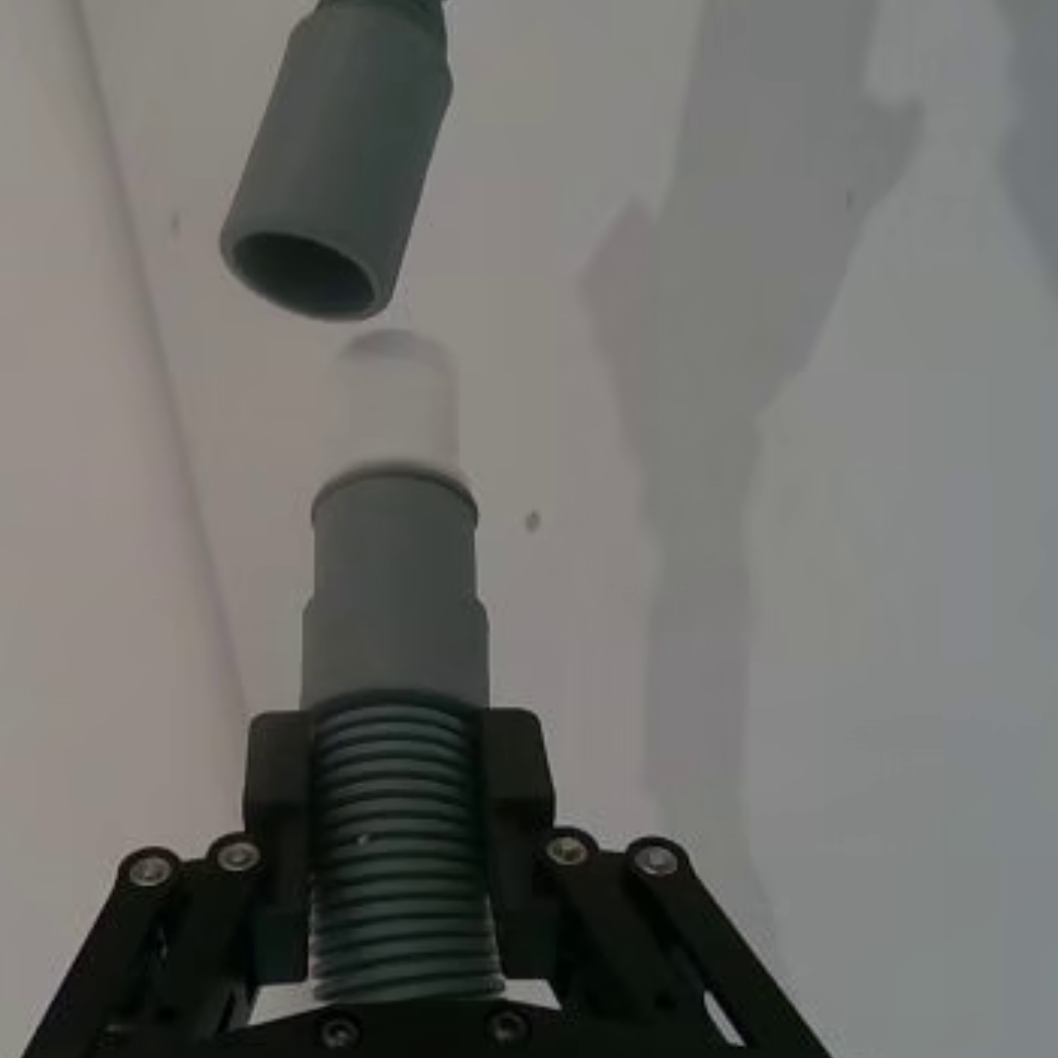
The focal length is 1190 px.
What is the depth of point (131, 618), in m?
0.465
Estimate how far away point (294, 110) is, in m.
0.167
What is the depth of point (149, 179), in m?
0.515
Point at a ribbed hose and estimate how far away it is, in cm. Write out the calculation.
Pixel: (400, 902)
Edge pixels: (319, 855), (479, 846)
Size in pixels = sqrt((479 - 319)^2 + (855 - 846)^2) = 160 px
Actual size ≈ 2.0 cm
Distance = focal length * actual size / size in pixels = 1190 * 2.0 / 160 = 14.9 cm
